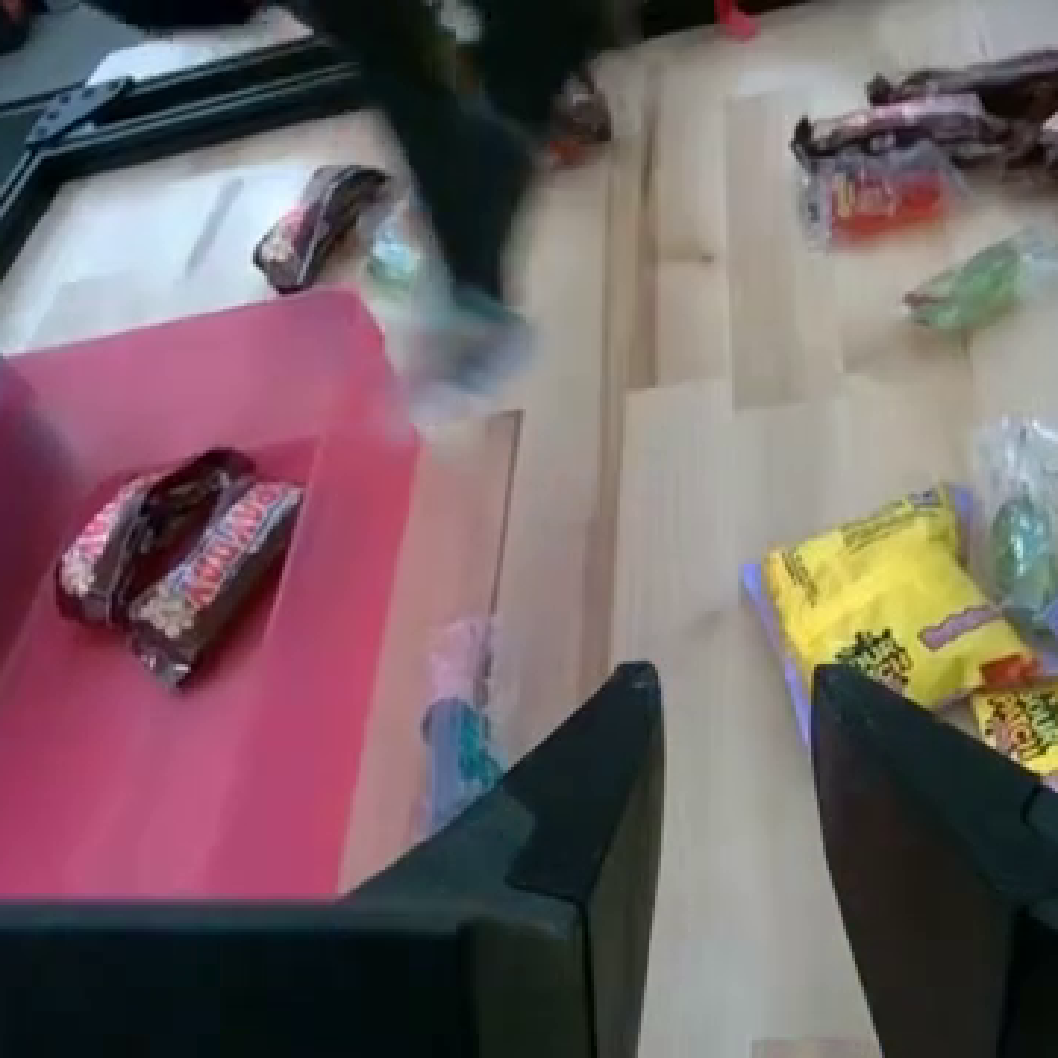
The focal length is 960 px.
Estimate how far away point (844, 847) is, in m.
0.092
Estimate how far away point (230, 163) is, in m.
0.586
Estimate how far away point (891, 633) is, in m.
0.274
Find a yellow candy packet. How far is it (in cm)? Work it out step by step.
Position in the image: (868, 598)
Endpoints: (783, 660), (974, 584)
Size in pixels = √((974 - 783)² + (660 - 584)²) = 206 px
Actual size ≈ 6.1 cm
Distance from the camera = focal length × actual size / size in pixels = 960 × 6.1 / 206 = 28.4 cm
